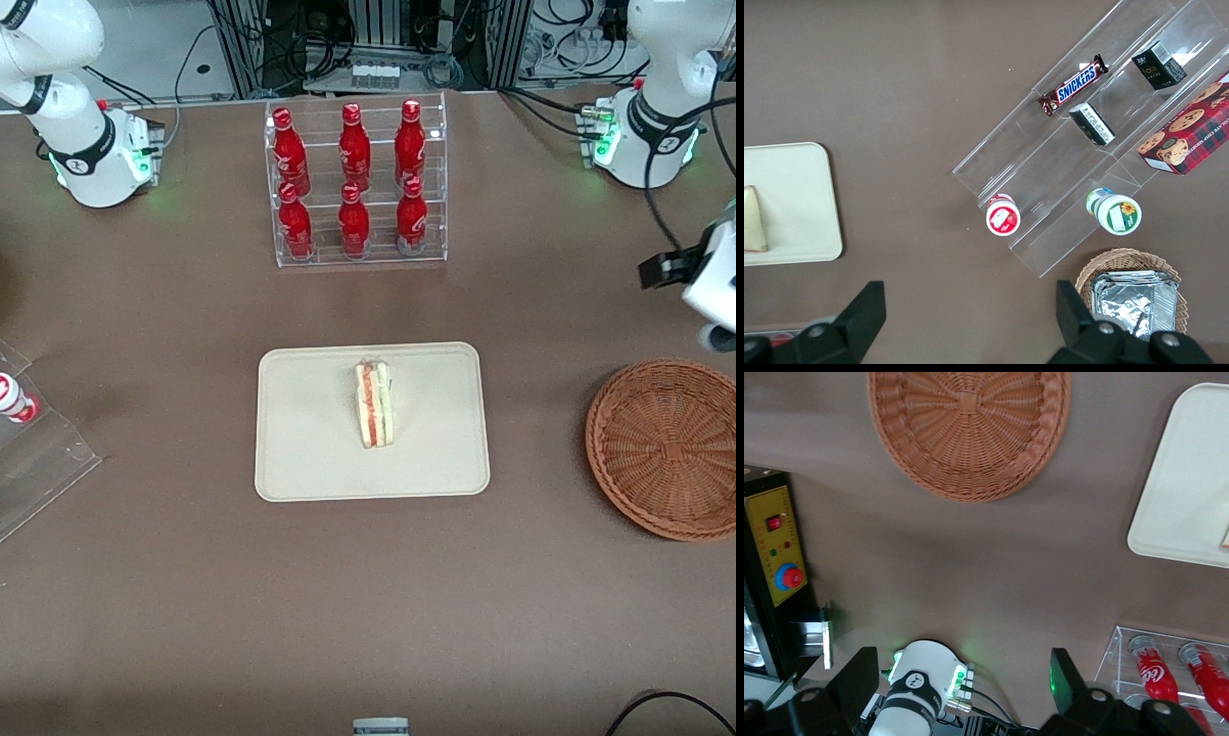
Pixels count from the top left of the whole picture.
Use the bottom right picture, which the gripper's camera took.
Operator: To have my jaws aim straight at the basket seen at (970, 424), which way in my camera view: up or down?
Robot: The answer is up.
Operator: From the fingertips, how far forward (along the gripper axis) is the basket seen at (970, 424)?
Robot: Approximately 344 mm.
